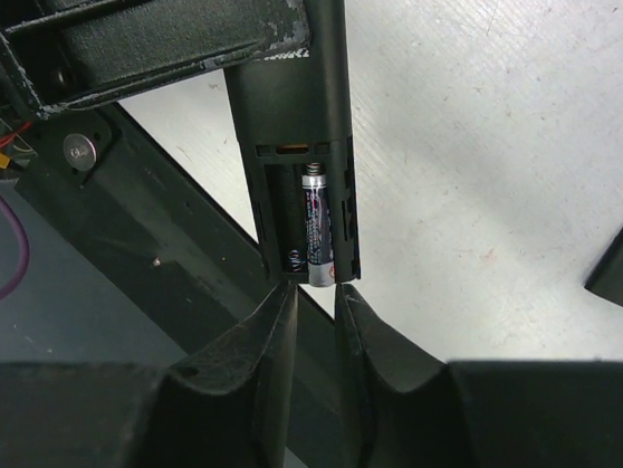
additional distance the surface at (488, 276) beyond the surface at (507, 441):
278 mm.
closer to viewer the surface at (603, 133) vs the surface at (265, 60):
The surface at (265, 60).
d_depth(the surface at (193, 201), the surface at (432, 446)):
313 mm.
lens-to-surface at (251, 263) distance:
358 mm.
